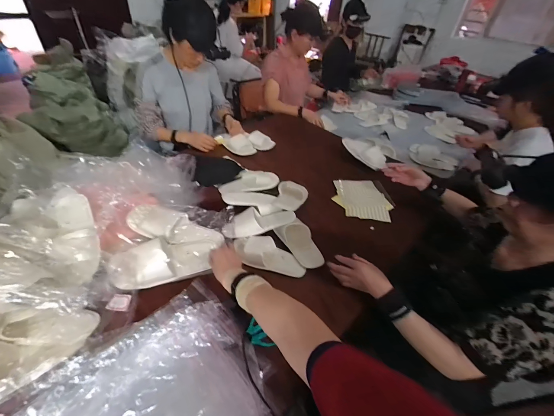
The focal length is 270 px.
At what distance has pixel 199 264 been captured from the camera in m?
0.751

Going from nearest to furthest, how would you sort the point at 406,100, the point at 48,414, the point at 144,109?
the point at 48,414 < the point at 144,109 < the point at 406,100

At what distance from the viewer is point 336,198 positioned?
40.77 inches

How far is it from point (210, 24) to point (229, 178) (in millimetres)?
608

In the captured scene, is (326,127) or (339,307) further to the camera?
(326,127)

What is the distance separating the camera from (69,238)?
24.11 inches

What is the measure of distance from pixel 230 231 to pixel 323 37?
1588 millimetres

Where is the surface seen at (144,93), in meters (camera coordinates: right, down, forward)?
(-0.575, -0.498, 1.182)

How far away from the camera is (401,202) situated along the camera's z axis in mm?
1105

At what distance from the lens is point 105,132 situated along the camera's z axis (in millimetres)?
2074

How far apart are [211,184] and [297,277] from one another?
1.594 ft

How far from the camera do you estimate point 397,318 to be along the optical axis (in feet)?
2.238

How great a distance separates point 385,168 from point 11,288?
1.115 meters

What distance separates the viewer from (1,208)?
0.727m

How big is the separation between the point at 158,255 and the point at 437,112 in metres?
2.172

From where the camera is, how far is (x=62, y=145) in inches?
72.63

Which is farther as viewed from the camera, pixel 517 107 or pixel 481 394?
pixel 517 107

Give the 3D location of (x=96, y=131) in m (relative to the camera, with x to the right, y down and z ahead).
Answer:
(-1.255, -0.532, 1.892)

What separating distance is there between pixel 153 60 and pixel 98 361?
3.711 feet

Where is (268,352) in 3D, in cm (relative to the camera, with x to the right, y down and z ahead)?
(-2.0, 32.1, 60.3)

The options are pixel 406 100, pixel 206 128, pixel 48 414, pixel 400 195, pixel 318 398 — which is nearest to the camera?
pixel 318 398

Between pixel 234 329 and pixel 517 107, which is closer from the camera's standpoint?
pixel 234 329

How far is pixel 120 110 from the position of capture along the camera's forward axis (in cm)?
247.8
